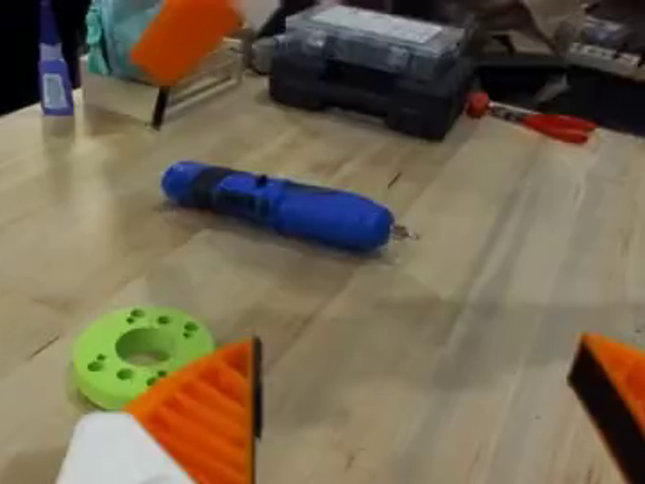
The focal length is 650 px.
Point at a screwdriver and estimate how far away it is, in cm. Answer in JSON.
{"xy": [322, 215], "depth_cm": 54.1}
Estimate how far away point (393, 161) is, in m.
0.723
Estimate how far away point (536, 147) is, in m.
0.794
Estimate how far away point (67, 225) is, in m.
0.558
